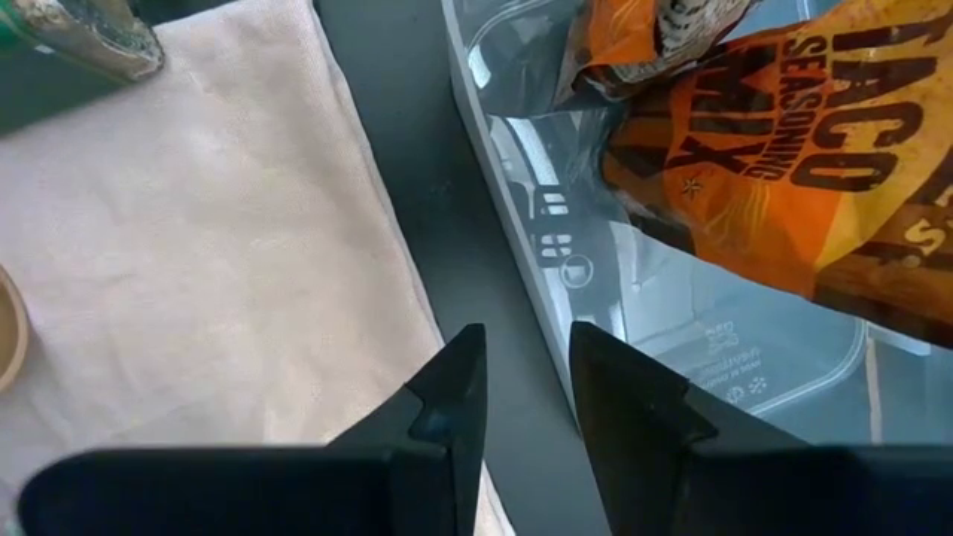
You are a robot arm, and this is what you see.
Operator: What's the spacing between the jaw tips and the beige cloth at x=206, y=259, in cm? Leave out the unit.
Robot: 11
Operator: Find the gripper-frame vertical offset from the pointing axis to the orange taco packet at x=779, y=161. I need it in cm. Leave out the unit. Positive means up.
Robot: 4
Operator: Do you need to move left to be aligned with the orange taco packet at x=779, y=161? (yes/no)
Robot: No.
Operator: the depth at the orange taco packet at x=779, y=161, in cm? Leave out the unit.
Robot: 10
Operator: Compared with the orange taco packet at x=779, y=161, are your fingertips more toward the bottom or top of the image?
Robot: Bottom.
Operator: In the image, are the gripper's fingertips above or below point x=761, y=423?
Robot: Above.
